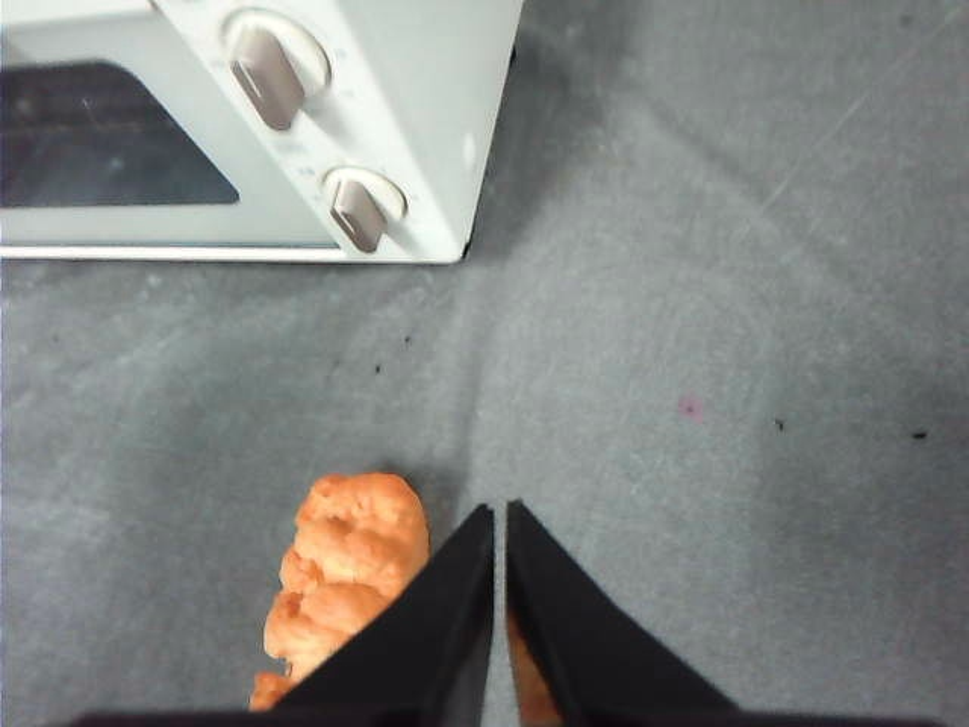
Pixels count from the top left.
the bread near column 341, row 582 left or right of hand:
left
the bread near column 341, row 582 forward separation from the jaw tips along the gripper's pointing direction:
111 mm
